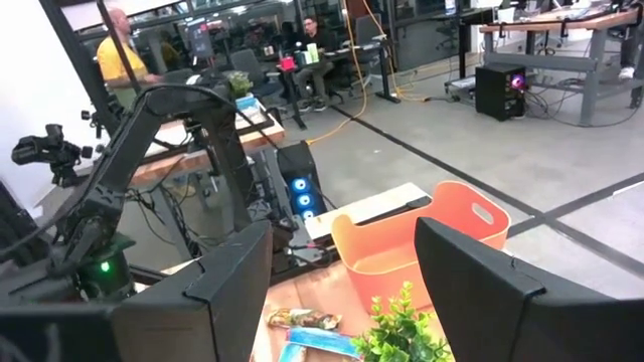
sensor-to-point column 465, row 269 distance: 77 millimeters
point column 55, row 292 depth value: 388 millimeters
farther from lens, point column 633, row 281 or point column 262, row 109: point column 262, row 109
Euclidean distance point column 329, row 268 to point column 262, row 109: 1531 millimeters
greater camera distance (point column 329, row 268, point column 275, row 81): point column 275, row 81
depth to point column 185, row 96: 475 millimeters
